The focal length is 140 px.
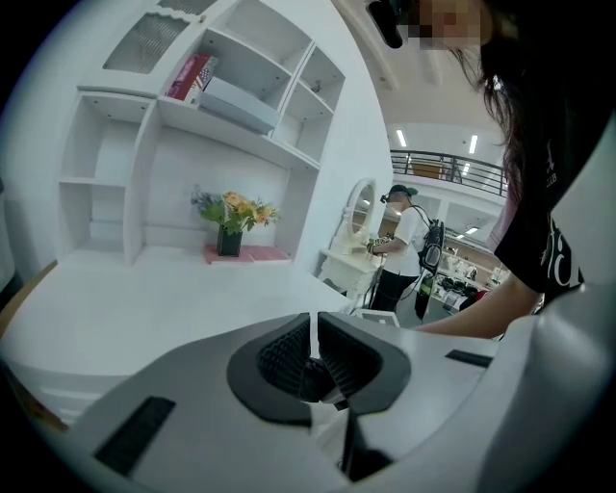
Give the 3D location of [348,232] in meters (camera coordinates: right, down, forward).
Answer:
(0.400, -0.122, 1.460)

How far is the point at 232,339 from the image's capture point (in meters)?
0.066

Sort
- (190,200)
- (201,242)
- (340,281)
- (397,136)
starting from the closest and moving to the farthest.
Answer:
(190,200) → (201,242) → (340,281) → (397,136)

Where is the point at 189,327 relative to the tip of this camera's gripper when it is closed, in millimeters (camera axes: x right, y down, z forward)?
(-259, 121, 115)

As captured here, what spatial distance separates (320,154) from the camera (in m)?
0.653

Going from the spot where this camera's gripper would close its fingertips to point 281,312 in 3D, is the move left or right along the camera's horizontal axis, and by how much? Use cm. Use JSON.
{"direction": "left", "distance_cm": 8.9}

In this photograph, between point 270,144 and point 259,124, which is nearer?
point 259,124

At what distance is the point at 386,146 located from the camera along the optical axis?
1630 millimetres

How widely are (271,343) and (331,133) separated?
0.862 meters

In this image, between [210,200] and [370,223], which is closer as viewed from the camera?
[210,200]

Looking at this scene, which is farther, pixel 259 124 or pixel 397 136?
pixel 397 136

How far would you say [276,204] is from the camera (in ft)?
2.730

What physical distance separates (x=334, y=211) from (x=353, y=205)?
0.798 ft

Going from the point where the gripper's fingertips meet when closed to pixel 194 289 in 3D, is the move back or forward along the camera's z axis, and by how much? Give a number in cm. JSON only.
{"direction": "forward", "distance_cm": 22.9}

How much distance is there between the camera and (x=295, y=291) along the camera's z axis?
0.519 metres

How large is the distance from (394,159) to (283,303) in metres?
5.160

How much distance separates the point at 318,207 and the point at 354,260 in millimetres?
568

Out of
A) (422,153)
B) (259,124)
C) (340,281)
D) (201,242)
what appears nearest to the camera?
(259,124)

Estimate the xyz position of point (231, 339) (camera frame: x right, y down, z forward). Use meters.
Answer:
(-0.043, 0.052, 0.066)

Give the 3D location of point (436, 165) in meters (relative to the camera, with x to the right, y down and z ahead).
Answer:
(3.633, -2.281, 3.071)

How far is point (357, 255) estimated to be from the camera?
1.479 meters

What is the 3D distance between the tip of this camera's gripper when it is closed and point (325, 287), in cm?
52.9

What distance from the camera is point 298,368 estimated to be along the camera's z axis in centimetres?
8.3

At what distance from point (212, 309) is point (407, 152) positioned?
534.7 cm

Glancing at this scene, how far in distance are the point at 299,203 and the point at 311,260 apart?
24.73 inches

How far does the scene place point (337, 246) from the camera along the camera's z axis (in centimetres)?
135.3

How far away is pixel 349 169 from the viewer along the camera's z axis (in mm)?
1218
